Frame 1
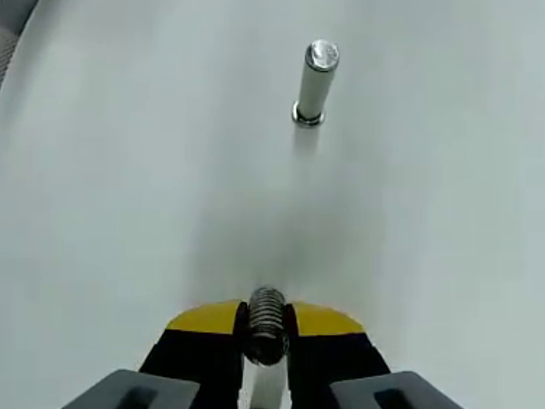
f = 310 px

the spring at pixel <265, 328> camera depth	4 inches
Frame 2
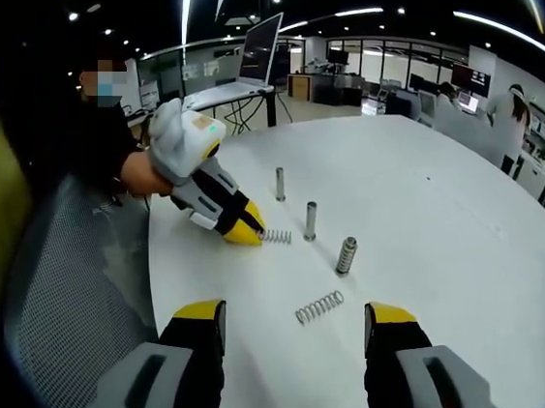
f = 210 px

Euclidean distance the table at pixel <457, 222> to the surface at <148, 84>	275 inches
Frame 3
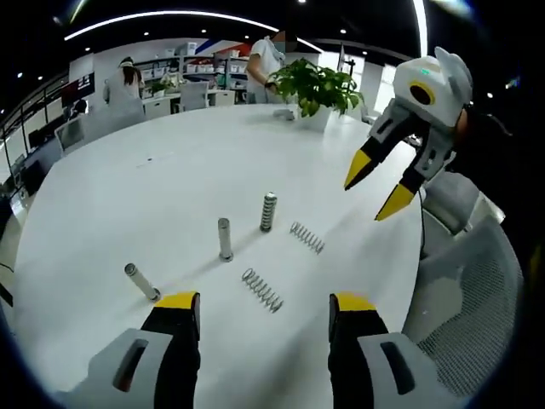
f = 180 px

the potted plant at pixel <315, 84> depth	22 inches
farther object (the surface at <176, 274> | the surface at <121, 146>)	the surface at <121, 146>
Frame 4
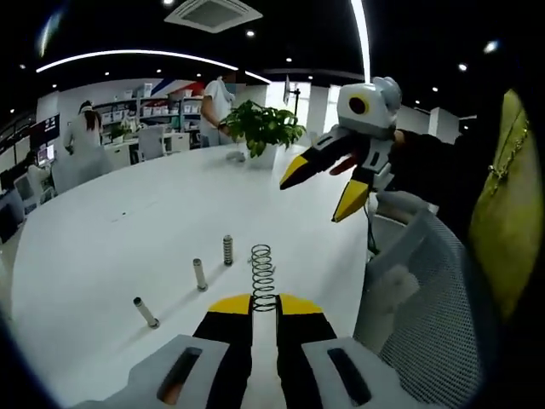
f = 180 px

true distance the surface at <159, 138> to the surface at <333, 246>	113 inches
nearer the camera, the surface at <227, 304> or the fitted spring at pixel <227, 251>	the surface at <227, 304>
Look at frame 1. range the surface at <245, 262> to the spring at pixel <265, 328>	2 inches
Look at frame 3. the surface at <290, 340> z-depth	5 inches
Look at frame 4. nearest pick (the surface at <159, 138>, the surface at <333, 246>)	the surface at <333, 246>
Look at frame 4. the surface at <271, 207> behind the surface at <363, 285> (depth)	9 inches
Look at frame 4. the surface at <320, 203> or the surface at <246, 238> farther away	the surface at <320, 203>
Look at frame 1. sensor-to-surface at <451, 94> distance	6 inches
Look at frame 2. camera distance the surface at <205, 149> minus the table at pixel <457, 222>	-3 inches
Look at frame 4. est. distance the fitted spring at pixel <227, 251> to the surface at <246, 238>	4 inches
